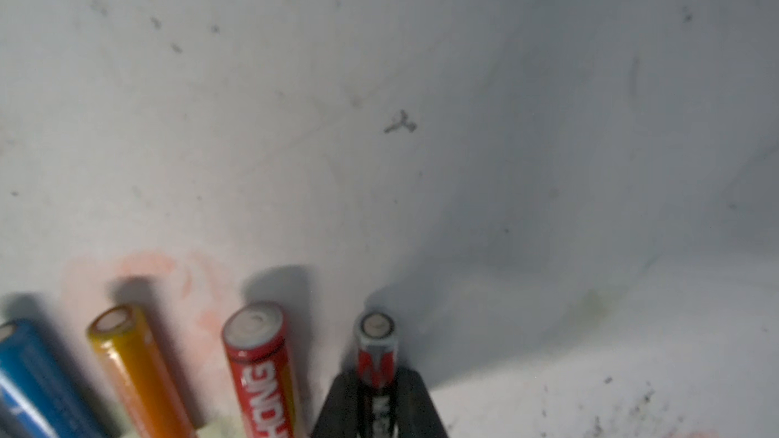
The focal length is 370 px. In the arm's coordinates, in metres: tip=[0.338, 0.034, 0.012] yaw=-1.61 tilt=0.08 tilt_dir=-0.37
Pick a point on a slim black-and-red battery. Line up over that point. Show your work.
Slim black-and-red battery: pixel (374, 348)
Going straight down, the gripper lands at: (367, 384)
Gap right in the image ≈ 0.001 m
Gap up in the image ≈ 0.019 m
Image right, in the arm's axes = (cos(yaw), sin(yaw)) = (cos(-1.61), sin(-1.61)) = (-0.039, -0.999)
Image up, in the arm's axes = (-sin(yaw), cos(yaw)) = (0.999, -0.039)
Move = gap right · image right + gap up · image up = 0.001 · (-0.039, -0.999) + 0.019 · (0.999, -0.039) = (0.019, -0.002) m
Target = tip + move = (0.338, 0.034) + (0.019, -0.002) = (0.357, 0.032) m
Distance to move = √(0.019² + (-0.002)²) = 0.019 m
Lined up already (within 0.02 m)? 0.019 < 0.02, so yes
